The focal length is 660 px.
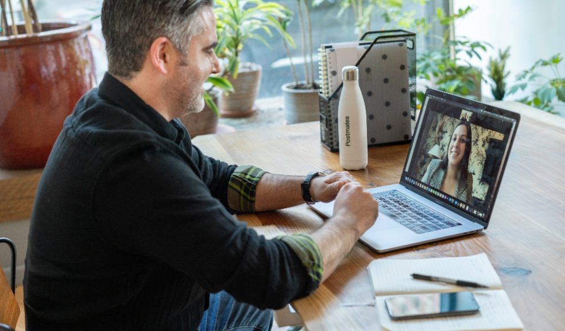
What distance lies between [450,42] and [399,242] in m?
2.20

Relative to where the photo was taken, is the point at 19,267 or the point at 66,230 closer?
the point at 66,230

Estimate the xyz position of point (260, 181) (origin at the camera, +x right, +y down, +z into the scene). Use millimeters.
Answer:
(-51, 38, 1524)

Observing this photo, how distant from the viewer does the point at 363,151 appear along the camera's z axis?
1.69 meters

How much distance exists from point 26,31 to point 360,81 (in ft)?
4.37

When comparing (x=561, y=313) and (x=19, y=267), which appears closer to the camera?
(x=561, y=313)

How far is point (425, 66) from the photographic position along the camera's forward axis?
10.4ft

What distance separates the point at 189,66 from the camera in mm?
1221

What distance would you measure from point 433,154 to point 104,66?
240cm

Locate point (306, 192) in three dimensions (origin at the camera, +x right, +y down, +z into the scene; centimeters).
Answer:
(5, 6, 148)

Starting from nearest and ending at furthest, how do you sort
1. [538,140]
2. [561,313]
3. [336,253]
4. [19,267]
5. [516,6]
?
[561,313] → [336,253] → [538,140] → [19,267] → [516,6]

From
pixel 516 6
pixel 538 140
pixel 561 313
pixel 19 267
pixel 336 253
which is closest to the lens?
pixel 561 313

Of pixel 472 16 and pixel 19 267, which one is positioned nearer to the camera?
pixel 19 267

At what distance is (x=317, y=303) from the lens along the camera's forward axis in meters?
1.07

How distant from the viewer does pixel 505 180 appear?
1.54m

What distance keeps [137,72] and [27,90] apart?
1.35m

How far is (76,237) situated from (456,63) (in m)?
2.89

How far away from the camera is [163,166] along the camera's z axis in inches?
42.1

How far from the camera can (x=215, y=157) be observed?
1833 mm

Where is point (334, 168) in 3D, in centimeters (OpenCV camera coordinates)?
(14, 1, 172)

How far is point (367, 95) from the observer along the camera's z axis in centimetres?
184

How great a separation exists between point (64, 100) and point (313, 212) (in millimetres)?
1368

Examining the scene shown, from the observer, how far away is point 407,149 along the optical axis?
1861 mm
